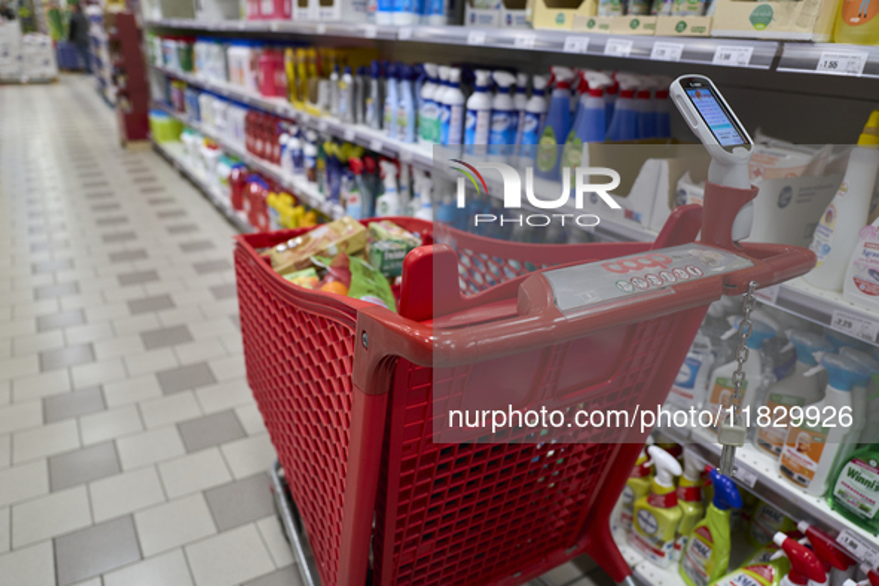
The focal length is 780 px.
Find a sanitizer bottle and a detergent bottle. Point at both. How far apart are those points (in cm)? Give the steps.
Sanitizer bottle: pixel (478, 115), depth ≈ 198.3 cm
Detergent bottle: pixel (817, 438), depth ≈ 136.2 cm
Gap across the image ≈ 90.6 cm
Depth gap = 198.3 - 136.2 = 62.1 cm
Distance = √(gap across the image² + depth gap²) = √(90.6² + 62.1²) = 109.8 cm
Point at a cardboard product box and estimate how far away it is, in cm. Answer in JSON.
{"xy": [616, 24], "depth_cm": 149.2}
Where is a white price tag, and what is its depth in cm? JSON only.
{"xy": [842, 63], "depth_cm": 114.3}
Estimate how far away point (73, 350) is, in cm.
259.0
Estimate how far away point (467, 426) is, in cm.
103.0
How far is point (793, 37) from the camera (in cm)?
122.2
